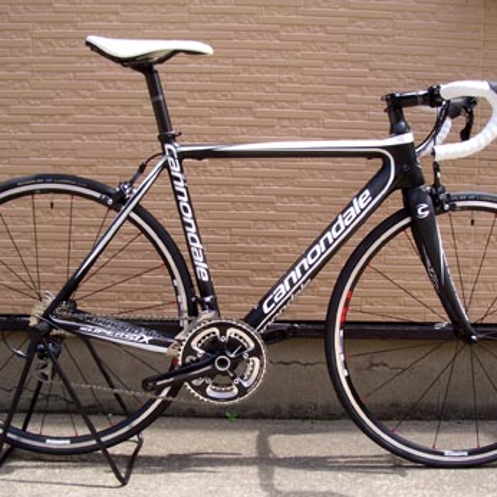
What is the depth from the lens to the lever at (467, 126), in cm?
188.1
